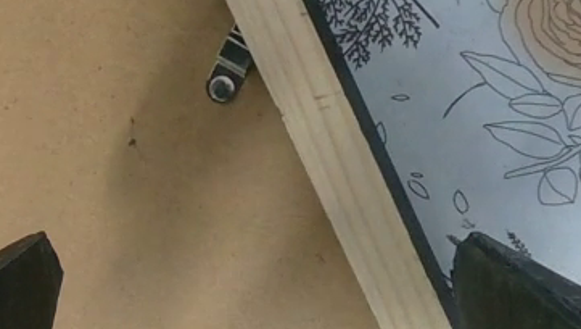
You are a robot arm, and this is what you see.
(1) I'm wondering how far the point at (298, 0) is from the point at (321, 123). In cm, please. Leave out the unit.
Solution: 2.7
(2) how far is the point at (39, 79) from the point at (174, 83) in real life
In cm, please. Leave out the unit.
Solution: 3.7
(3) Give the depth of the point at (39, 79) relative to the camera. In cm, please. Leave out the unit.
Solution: 17.8
